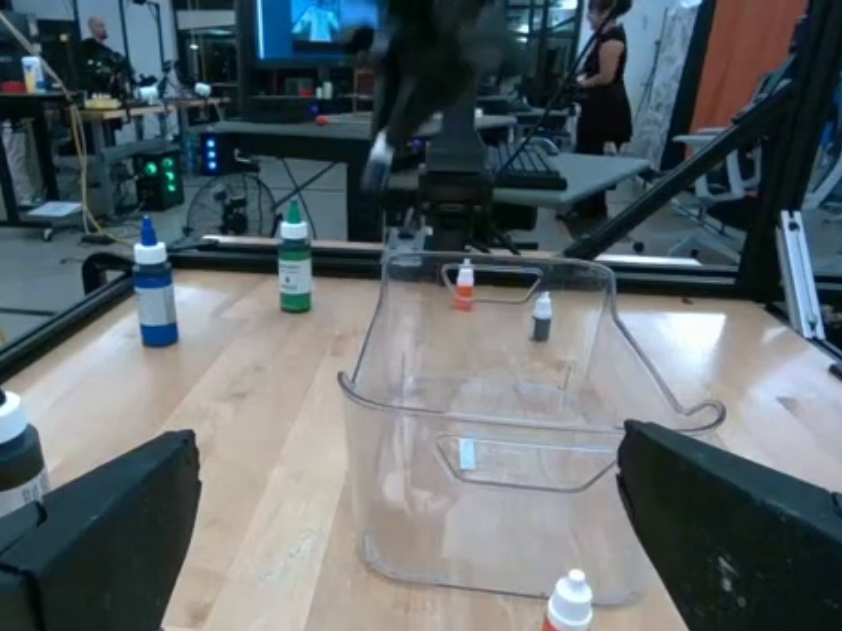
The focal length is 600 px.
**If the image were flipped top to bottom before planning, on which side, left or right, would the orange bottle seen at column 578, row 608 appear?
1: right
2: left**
1

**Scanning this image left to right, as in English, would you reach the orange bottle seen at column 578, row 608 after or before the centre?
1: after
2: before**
1

